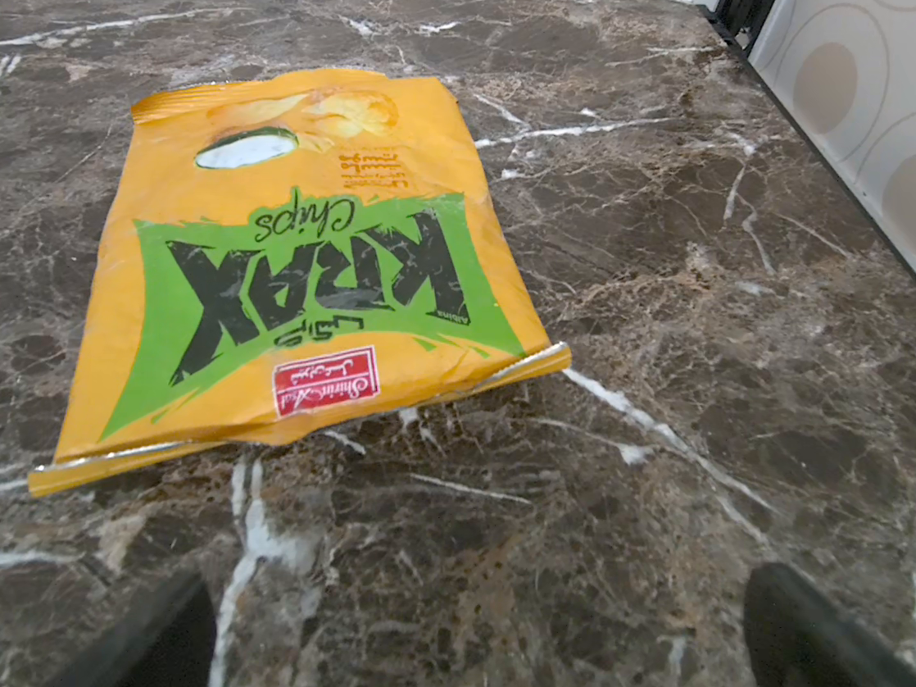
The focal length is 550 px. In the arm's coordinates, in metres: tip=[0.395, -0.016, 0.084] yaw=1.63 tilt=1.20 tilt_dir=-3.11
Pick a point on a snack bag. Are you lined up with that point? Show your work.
Snack bag: pixel (291, 272)
Going straight down, the gripper lands at: (461, 676)
Offset right in the image ≈ -0.066 m
Offset up in the image ≈ 0.110 m
Image right, in the arm's axes = (cos(yaw), sin(yaw)) = (cos(1.63), sin(1.63)) = (-0.059, 0.998)
Image up, in the arm's axes = (-sin(yaw), cos(yaw)) = (-0.998, -0.059)
Move = offset right × image right + offset up × image up = -0.066 × (-0.059, 0.998) + 0.110 × (-0.998, -0.059) = (-0.106, -0.072) m
New position = tip + move = (0.395, -0.016) + (-0.106, -0.072) = (0.289, -0.088) m
Length of the move = √((-0.106)² + (-0.072)²) = 0.128 m
Lined up (within 0.02 m)? 0.128 ≥ 0.02, so no
